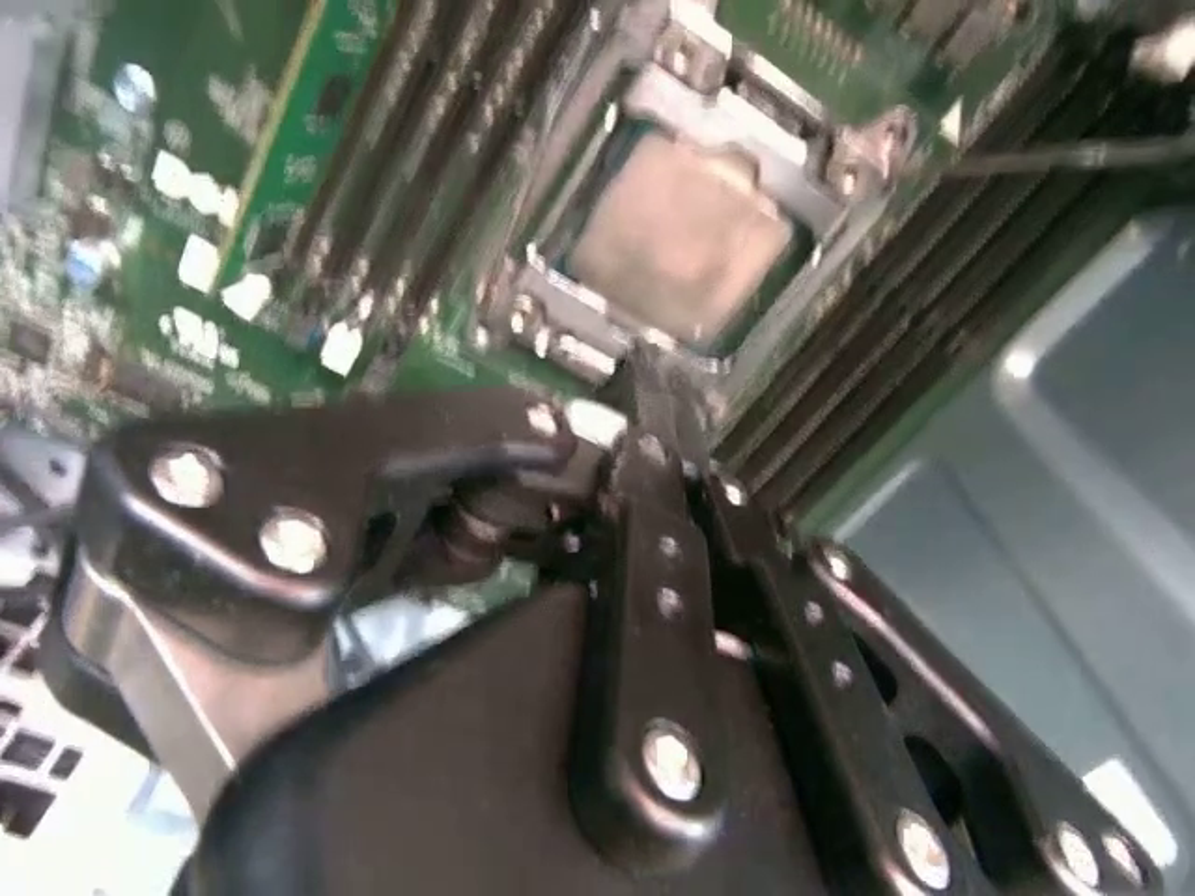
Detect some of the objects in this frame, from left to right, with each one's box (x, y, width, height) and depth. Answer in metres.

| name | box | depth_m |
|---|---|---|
| green circuit board | [0, 0, 1049, 437] | 0.167 |
| black memory slot | [288, 0, 147, 273] | 0.167 |
| black memory slot | [325, 2, 149, 278] | 0.174 |
| black memory slot | [358, 0, 165, 295] | 0.155 |
| black memory slot | [375, 0, 213, 323] | 0.176 |
| black memory slot | [721, 52, 364, 413] | 0.160 |

